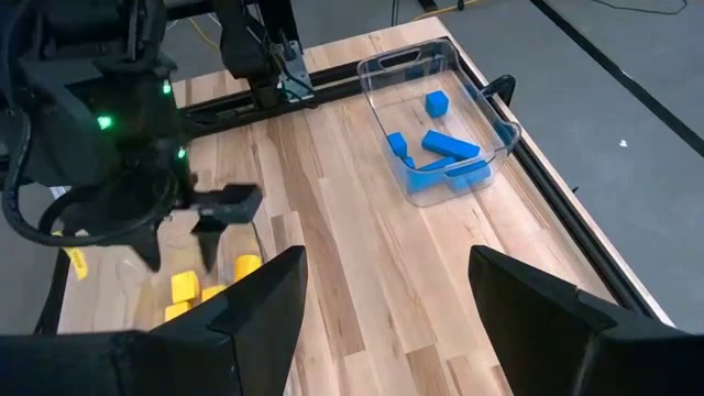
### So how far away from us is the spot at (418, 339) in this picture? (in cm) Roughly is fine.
44 centimeters

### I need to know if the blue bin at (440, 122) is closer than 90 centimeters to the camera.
yes

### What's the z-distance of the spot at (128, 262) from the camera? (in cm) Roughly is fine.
54 centimeters

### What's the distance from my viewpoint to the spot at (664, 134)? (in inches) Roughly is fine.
65 inches

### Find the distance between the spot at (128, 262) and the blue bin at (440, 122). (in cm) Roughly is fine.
56 centimeters

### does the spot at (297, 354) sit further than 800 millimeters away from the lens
no

